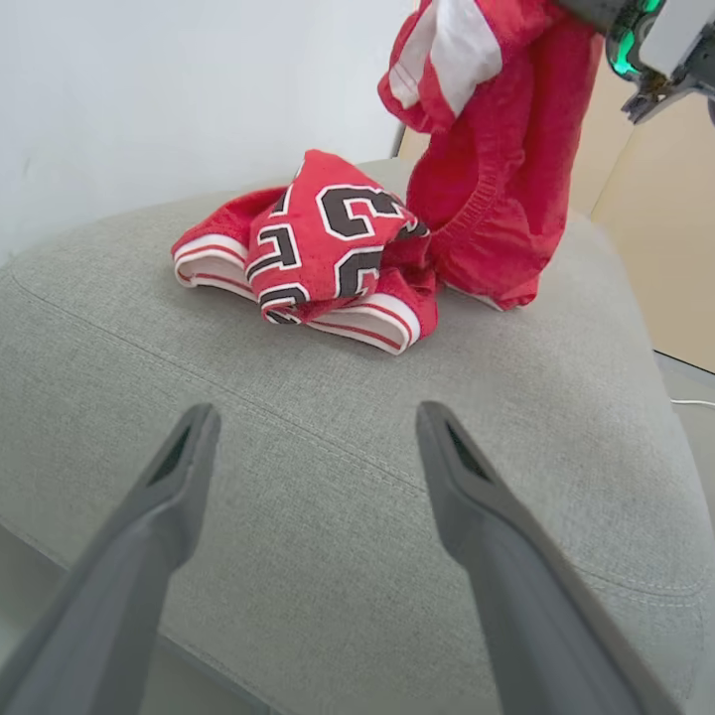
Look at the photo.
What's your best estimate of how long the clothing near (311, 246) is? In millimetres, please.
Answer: 156 mm
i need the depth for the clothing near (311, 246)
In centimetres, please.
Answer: 26.3 cm
